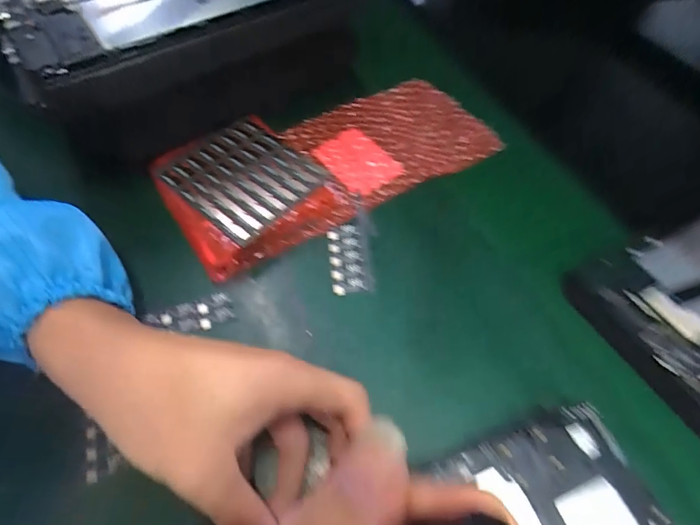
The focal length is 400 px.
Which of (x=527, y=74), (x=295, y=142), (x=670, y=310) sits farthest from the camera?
(x=527, y=74)

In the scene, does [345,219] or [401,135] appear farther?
[401,135]

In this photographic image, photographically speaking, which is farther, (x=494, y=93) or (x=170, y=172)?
(x=494, y=93)

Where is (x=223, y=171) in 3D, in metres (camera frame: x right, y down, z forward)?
(-0.106, -0.076, 0.338)

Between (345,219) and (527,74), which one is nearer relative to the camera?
(345,219)

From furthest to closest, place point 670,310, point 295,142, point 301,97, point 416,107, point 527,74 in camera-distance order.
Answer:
point 527,74
point 301,97
point 416,107
point 295,142
point 670,310

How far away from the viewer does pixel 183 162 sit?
342mm

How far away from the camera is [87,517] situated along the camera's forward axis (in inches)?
8.96

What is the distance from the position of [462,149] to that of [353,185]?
11.9 centimetres

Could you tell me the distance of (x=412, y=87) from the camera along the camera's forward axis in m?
0.44

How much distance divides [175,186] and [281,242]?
0.10 metres

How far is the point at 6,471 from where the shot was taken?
0.777 feet

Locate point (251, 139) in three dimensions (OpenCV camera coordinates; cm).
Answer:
(-8.7, -10.8, 35.6)

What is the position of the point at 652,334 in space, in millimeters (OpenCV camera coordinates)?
(194, 46, 262)

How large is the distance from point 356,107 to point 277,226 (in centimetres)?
17.3

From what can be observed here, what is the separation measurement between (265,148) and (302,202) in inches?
2.68

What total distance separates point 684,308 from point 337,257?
24.0cm

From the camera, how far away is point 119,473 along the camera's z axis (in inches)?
9.29

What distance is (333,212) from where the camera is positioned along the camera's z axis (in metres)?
0.34

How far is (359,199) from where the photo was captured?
13.59 inches

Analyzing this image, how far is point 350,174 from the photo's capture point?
14.07 inches

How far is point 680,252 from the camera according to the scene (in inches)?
11.72
